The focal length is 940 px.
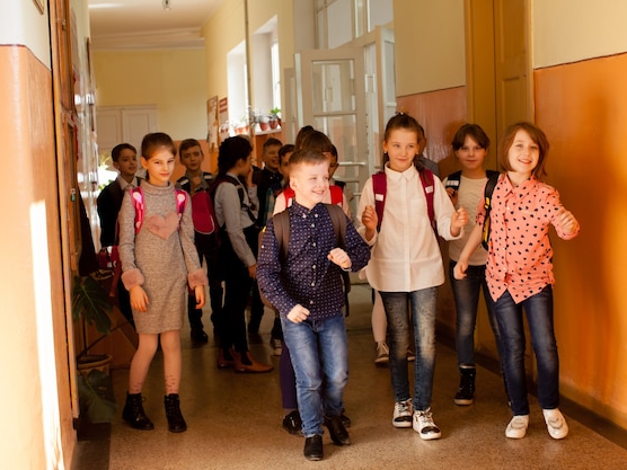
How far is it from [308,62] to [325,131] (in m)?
0.66

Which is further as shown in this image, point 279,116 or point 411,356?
point 279,116

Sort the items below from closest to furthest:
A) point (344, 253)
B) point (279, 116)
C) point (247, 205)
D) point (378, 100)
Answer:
1. point (344, 253)
2. point (247, 205)
3. point (378, 100)
4. point (279, 116)

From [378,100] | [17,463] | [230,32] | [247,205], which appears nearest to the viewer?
[17,463]

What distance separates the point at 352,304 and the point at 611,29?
4304 millimetres

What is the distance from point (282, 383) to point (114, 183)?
7.68 feet

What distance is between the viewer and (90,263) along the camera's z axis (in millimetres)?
5205

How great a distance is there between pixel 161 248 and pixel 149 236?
0.08m

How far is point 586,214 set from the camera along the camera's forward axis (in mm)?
4370

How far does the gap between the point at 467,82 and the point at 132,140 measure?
17494 mm

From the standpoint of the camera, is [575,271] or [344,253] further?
[575,271]

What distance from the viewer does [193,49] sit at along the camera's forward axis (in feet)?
72.6

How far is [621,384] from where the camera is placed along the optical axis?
419 cm

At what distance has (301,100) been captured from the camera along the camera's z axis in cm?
943

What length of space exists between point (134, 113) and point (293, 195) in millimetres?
18745

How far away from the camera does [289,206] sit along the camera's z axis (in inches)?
157

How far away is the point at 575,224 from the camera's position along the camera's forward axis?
3812mm

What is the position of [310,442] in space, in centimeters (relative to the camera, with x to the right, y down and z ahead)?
(-1, 88, 400)

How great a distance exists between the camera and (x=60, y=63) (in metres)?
4.33

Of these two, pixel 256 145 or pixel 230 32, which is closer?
pixel 256 145

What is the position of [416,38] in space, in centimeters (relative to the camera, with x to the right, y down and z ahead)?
(74, -140, 673)

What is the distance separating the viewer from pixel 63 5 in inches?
196

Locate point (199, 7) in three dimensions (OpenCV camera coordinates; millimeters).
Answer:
(-1996, -3973, 16421)
